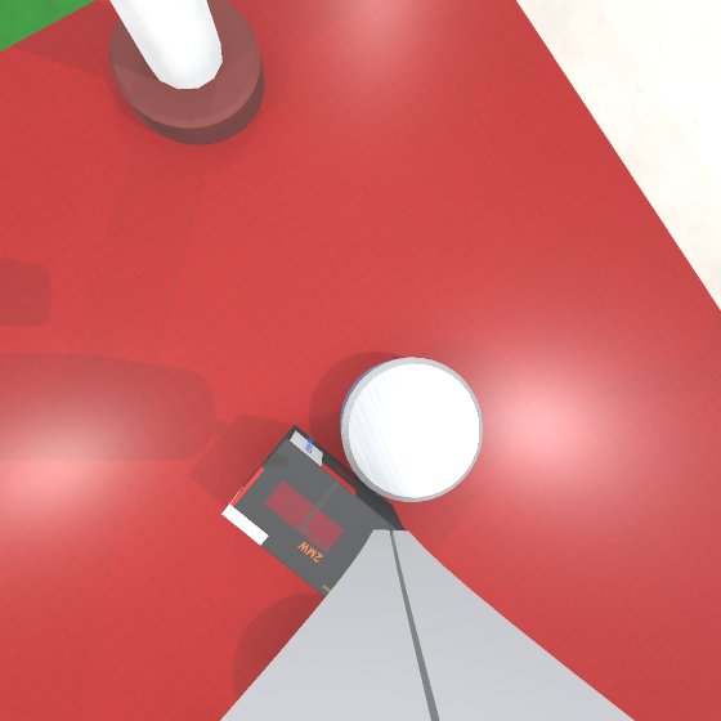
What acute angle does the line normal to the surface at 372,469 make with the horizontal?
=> Approximately 90°
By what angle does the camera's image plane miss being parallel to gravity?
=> Approximately 85°
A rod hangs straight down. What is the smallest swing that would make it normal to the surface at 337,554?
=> Approximately 0°
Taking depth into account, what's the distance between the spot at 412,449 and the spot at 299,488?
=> Approximately 2.7 inches
